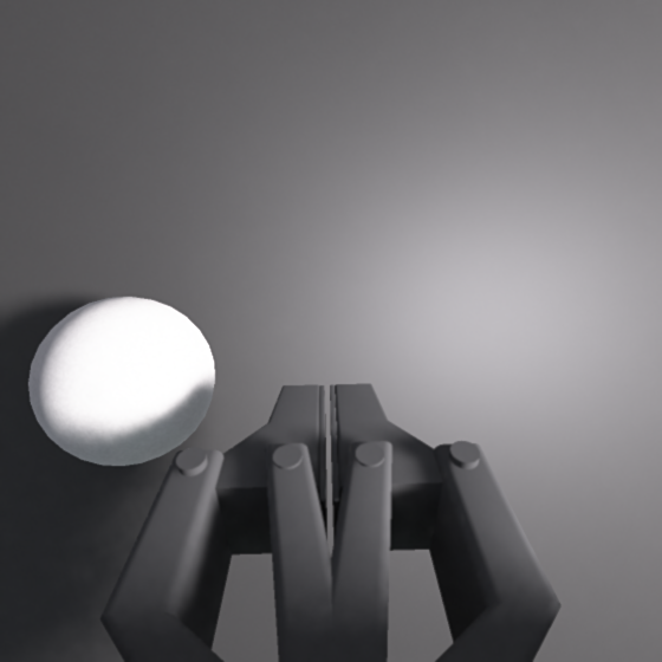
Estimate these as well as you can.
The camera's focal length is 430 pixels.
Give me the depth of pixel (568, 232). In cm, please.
Roughly 16.8 centimetres
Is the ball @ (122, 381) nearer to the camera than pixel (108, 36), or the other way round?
The ball @ (122, 381)
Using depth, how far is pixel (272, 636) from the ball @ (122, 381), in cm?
Roughly 11.0 centimetres
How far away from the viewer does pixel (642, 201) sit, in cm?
Roughly 17.6 centimetres
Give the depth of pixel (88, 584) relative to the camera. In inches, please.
Roughly 5.2 inches
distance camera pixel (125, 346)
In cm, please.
Roughly 9.4 centimetres
